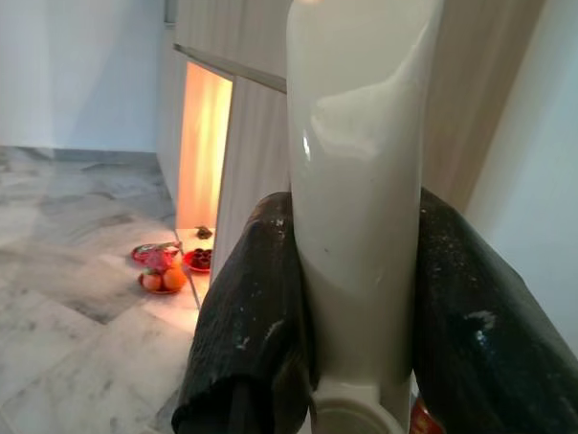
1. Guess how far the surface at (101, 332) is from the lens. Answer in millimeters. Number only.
1108
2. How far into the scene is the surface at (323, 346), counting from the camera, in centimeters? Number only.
6.6
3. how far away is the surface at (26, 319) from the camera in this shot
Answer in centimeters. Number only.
110.9
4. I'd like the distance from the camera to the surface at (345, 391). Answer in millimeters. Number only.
65
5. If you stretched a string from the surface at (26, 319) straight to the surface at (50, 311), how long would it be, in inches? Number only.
2.3
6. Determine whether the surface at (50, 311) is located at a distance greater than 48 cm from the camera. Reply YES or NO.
YES
